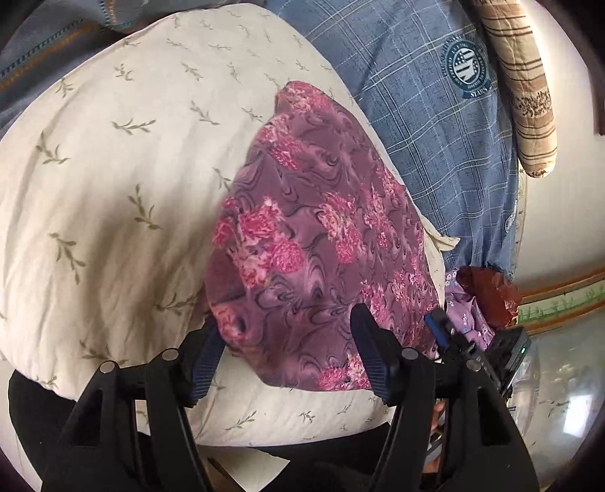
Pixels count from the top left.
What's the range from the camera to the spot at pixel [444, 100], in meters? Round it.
0.33 m
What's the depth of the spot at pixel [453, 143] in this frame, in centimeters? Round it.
40 cm
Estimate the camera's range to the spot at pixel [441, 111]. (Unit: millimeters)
354 mm
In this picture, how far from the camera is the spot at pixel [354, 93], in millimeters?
359 mm
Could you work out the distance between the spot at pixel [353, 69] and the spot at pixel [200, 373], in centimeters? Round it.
47 cm
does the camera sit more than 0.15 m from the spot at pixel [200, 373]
no
